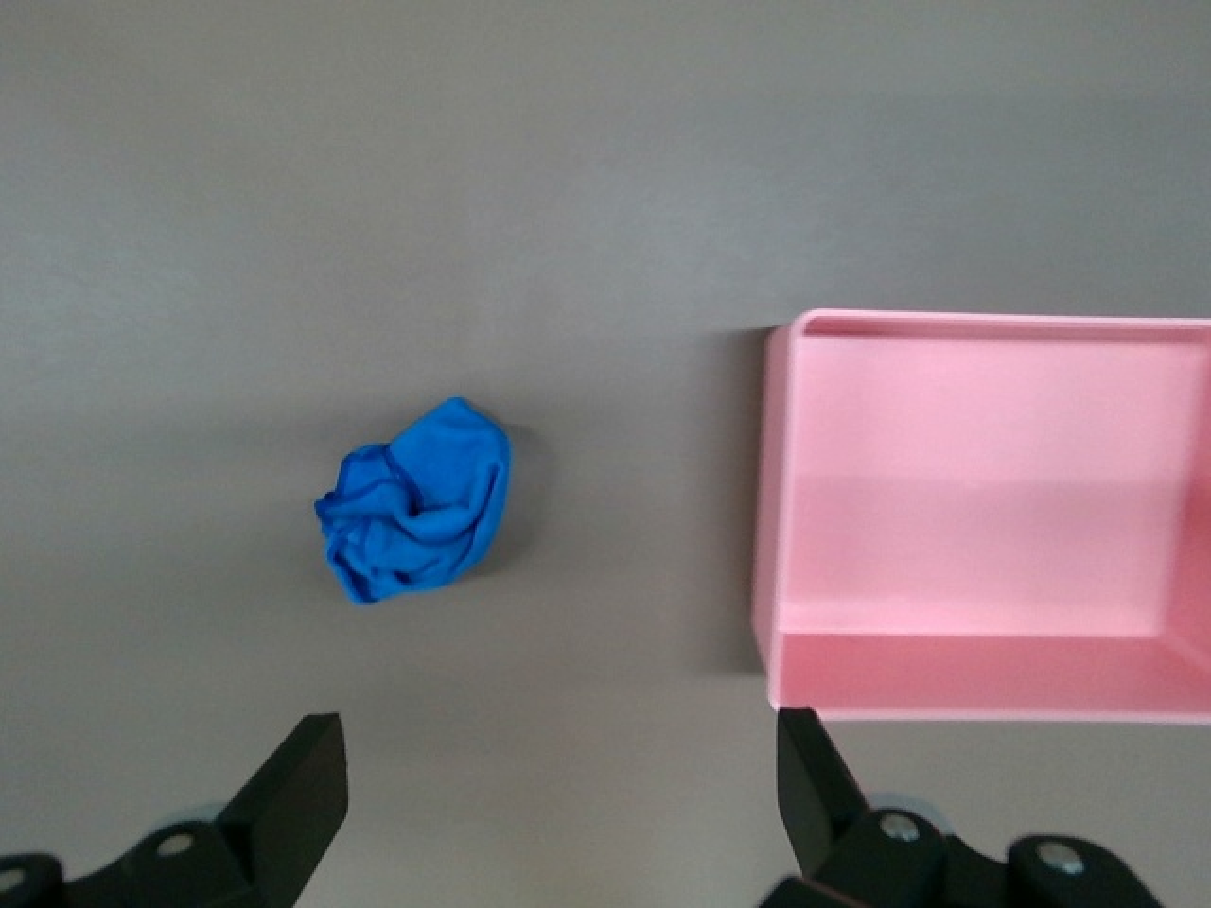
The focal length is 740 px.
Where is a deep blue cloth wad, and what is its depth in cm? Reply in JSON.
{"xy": [413, 509], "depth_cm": 48.2}
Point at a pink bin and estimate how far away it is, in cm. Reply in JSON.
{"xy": [986, 509], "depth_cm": 51.1}
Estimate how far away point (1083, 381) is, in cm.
49.7
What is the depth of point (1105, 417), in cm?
50.1
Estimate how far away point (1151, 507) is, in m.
0.513
